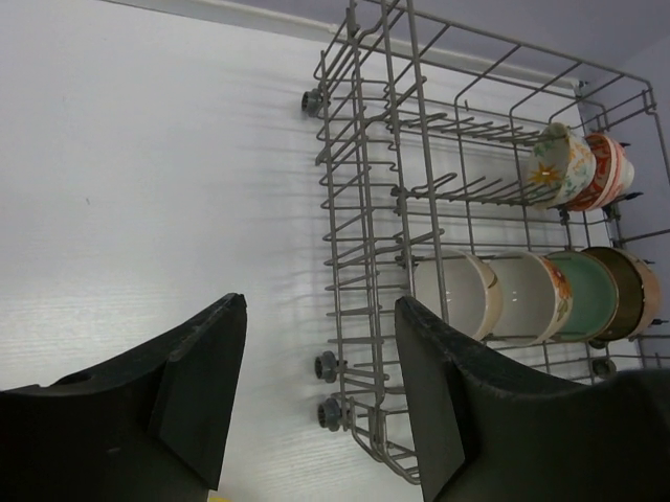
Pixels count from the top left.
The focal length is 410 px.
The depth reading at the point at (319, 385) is 476 millimetres.
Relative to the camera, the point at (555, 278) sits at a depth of 453 millimetres.
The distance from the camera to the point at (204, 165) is 476 millimetres.
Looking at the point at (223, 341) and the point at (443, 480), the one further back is the point at (223, 341).
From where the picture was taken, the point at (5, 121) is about 406 millimetres away.
